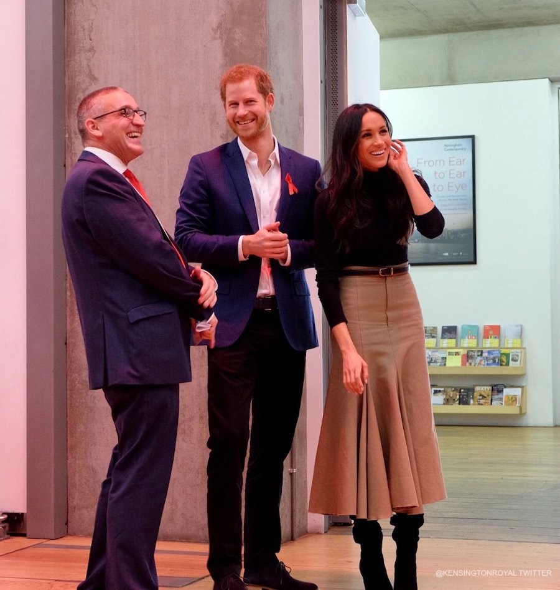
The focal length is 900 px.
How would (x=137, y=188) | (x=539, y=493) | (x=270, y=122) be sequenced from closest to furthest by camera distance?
1. (x=137, y=188)
2. (x=270, y=122)
3. (x=539, y=493)

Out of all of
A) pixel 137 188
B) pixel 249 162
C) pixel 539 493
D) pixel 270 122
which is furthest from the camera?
pixel 539 493

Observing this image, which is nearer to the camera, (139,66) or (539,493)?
(139,66)

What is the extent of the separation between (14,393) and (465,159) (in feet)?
19.1

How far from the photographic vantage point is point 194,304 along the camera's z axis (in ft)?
8.00

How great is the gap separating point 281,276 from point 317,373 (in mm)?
1167

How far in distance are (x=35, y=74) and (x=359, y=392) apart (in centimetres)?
223

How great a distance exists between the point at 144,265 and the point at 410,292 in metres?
0.86

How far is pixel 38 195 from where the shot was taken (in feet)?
12.8

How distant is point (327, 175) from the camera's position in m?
3.52

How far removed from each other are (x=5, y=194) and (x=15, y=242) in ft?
0.72

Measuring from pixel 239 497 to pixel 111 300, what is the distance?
0.84 metres

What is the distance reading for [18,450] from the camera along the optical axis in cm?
396

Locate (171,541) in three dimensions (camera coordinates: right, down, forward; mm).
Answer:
(-448, 1015, 3719)

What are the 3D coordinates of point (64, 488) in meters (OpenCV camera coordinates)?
(-0.93, 0.84, 3.89)

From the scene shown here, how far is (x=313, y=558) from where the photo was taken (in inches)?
134

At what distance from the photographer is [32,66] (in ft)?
12.8

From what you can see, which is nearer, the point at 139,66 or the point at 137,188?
the point at 137,188

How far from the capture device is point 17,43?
398 centimetres

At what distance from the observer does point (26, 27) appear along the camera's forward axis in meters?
3.94

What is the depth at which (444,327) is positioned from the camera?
865cm

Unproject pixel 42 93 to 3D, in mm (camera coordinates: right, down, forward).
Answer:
(-1027, -871, 3898)

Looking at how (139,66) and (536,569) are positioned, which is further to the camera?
(139,66)
